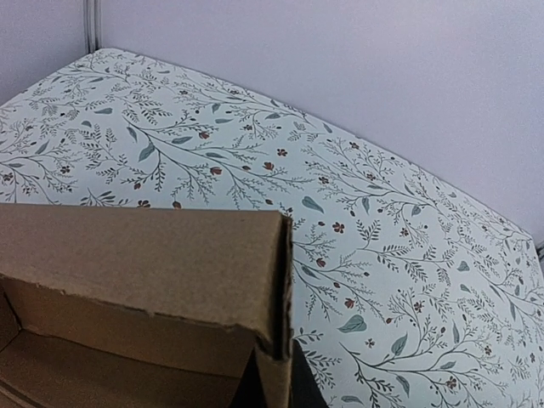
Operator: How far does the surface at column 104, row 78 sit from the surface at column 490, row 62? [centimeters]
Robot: 67.7
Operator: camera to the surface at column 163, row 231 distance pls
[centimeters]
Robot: 7.5
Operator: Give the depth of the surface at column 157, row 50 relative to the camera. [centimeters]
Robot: 52.6
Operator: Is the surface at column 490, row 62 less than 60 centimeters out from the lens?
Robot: yep
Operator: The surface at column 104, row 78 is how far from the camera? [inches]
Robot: 17.8
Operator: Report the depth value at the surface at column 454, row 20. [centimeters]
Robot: 31.8
